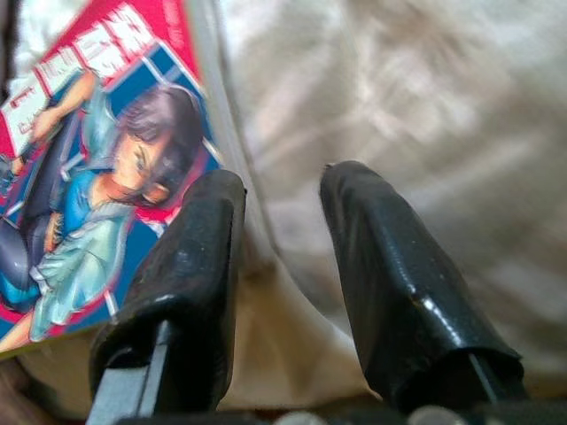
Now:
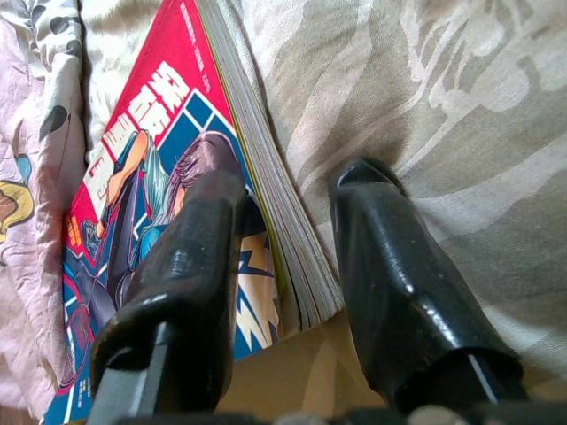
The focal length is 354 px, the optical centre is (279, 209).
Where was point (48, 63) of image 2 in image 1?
out of view
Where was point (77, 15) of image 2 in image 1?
out of view
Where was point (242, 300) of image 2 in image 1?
hidden
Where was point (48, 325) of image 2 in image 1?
out of view
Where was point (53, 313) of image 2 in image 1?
out of view
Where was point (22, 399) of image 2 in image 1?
out of view
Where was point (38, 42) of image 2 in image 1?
out of view
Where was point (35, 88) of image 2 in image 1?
out of view
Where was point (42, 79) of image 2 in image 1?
out of view
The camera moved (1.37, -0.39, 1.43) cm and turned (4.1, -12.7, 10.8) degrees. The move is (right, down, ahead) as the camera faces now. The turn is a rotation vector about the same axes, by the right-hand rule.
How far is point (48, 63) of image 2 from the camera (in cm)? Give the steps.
Match in image 1: out of view, so can't triangulate
Depth: about 30.8 cm
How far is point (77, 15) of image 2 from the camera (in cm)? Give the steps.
Match in image 1: out of view, so can't triangulate
Depth: about 31.2 cm
